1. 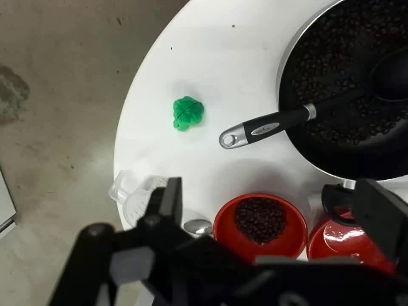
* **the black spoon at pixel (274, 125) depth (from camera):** 40 centimeters
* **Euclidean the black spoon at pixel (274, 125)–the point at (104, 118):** 120 centimeters
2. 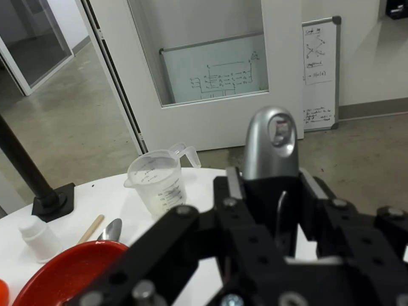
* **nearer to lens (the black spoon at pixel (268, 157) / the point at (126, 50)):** The black spoon at pixel (268, 157)
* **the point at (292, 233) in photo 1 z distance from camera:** 59 centimeters
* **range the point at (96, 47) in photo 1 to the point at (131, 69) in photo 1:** 18 centimeters
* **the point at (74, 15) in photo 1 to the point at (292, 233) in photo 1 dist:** 124 centimeters
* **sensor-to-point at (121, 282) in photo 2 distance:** 9 centimeters
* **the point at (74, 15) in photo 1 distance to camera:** 131 centimeters
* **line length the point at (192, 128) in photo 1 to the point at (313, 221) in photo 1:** 30 centimeters
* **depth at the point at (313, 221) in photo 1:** 60 centimeters
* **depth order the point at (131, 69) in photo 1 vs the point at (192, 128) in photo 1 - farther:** The point at (131, 69) in photo 1
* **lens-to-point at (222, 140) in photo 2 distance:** 190 centimeters
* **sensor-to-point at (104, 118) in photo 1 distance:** 145 centimeters
